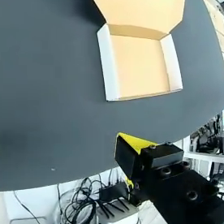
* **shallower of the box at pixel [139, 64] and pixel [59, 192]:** box at pixel [139, 64]
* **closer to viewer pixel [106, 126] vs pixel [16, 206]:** pixel [106, 126]
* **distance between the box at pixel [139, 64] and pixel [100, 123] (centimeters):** 16
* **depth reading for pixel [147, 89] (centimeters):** 39
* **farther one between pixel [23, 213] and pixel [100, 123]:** pixel [23, 213]
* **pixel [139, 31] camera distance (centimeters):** 36
